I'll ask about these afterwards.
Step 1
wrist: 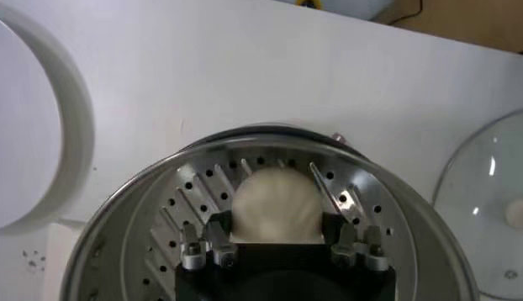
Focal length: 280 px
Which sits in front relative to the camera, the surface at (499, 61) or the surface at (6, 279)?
The surface at (499, 61) is the nearer one.

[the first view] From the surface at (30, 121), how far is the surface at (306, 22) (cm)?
The distance is about 40.6 cm.

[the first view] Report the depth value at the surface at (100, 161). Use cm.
The surface at (100, 161) sits about 39.5 cm away.

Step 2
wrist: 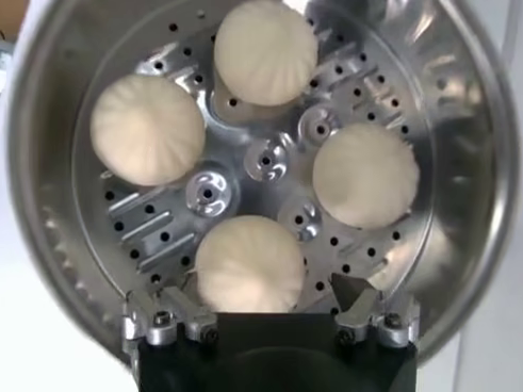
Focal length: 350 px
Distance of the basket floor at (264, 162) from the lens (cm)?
Roughly 27.0 cm from the viewpoint.

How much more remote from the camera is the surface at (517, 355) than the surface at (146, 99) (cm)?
Around 15.3 cm, I think.

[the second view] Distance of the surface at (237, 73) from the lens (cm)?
Depth: 24.5 cm.

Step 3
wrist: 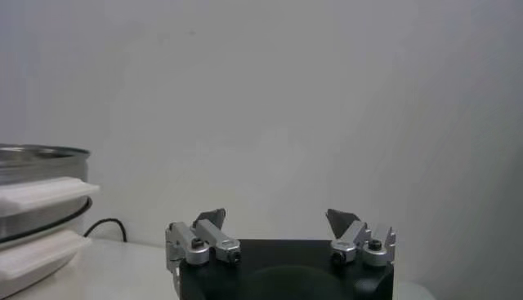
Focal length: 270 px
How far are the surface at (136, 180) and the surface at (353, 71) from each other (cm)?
~50.8 cm

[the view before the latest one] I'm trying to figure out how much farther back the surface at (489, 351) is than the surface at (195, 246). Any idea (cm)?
14.2 cm more distance.

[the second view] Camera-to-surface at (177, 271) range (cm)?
26.3 cm from the camera.

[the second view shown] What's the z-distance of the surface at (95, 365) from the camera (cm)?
About 37.0 cm.

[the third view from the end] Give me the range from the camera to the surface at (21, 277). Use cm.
Its depth is about 42.8 cm.

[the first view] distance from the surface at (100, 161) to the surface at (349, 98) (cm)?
I'd say 36.3 cm.

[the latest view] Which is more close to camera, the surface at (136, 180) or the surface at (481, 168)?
Closer: the surface at (481, 168)

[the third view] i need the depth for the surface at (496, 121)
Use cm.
The surface at (496, 121) sits about 45.5 cm away.

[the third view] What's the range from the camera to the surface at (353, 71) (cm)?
Around 49.3 cm.

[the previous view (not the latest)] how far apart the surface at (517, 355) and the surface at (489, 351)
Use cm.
Straight line: 3.4 cm.

